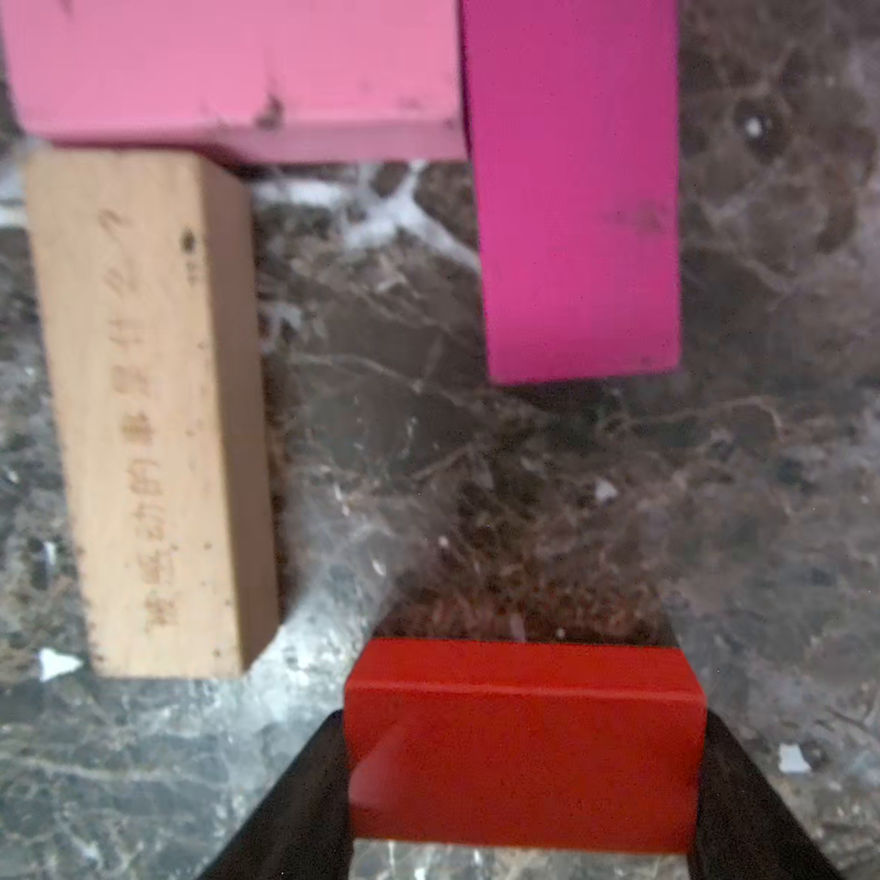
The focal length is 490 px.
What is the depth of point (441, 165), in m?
0.082
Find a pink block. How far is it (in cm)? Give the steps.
Location: (249, 81)
Edges: (10, 81), (460, 81)
Apparent span = 460 - 10 = 450 px
Real span ≈ 6.0 cm
Depth = focal length × real span / apparent span = 490 × 6.0 / 450 = 6.5 cm
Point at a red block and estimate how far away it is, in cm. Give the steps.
Location: (508, 743)
Edges: (346, 739), (701, 752)
Apparent span = √((701 - 346)² + (752 - 739)²) = 355 px
Real span ≈ 6.0 cm
Depth = focal length × real span / apparent span = 490 × 6.0 / 355 = 8.3 cm
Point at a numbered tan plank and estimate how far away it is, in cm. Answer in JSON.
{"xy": [136, 221], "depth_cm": 6.9}
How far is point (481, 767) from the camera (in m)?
0.084
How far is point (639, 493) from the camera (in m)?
0.092
